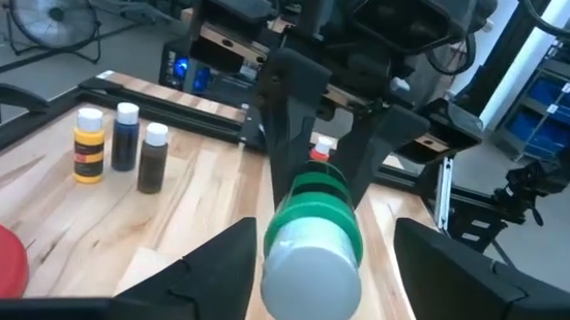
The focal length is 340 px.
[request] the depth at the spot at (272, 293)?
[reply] 8.5 cm
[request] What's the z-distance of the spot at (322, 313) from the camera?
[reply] 8.4 cm
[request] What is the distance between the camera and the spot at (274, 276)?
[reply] 8.3 cm
